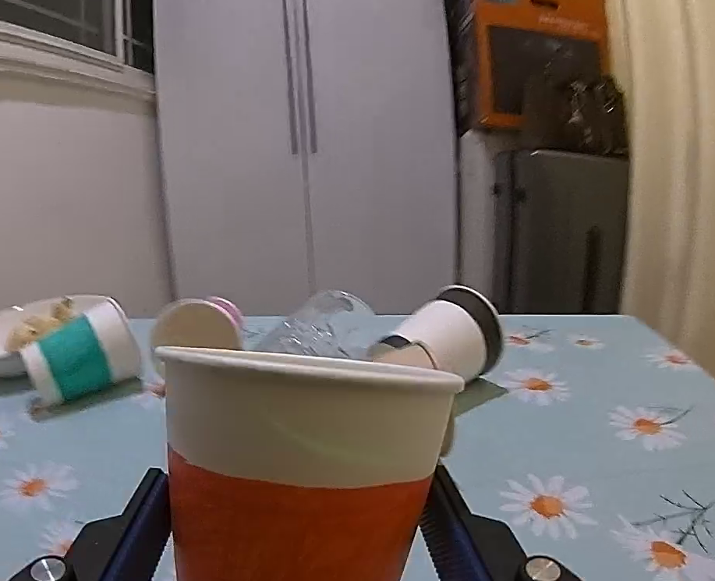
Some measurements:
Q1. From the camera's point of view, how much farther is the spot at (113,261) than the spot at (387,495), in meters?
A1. about 1.18 m

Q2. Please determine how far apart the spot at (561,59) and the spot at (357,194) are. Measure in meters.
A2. about 0.81 m

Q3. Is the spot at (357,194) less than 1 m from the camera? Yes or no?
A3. no

